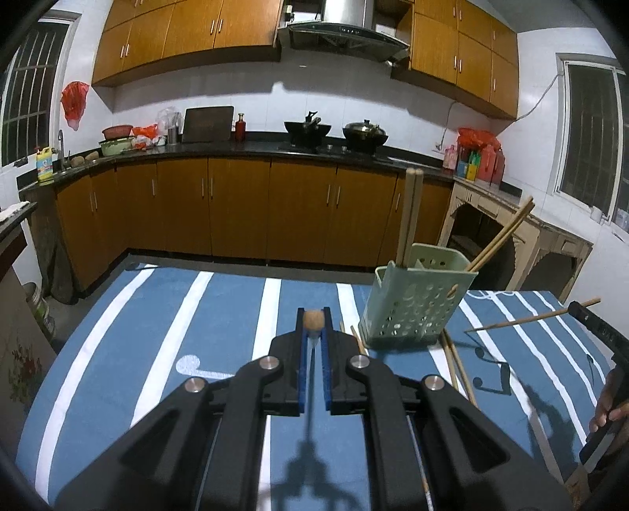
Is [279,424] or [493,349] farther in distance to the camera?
[493,349]

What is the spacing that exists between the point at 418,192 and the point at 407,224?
3.8 cm

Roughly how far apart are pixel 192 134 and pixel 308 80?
0.994m

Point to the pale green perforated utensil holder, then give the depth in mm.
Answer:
(413, 302), 283 mm

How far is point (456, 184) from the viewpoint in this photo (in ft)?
4.245

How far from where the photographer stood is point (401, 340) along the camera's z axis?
32.3 cm

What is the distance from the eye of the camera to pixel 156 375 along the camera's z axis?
226mm

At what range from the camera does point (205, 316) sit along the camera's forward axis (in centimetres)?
33.6

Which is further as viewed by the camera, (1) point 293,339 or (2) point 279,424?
(2) point 279,424

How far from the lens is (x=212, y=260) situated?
1603 millimetres

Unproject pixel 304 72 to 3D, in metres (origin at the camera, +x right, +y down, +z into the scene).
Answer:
(-0.072, -1.411, 1.455)

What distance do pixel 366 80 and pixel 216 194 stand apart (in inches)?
56.40

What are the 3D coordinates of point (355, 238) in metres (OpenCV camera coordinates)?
(0.268, -0.114, 1.553)

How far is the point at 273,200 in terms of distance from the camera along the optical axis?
1.393 meters

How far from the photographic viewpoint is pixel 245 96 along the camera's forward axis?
151.7cm

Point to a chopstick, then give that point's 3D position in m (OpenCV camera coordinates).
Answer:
(313,319), at (0.000, 0.031, 0.114)

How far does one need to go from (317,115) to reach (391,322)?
1773 millimetres

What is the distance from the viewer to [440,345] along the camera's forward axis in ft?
1.103
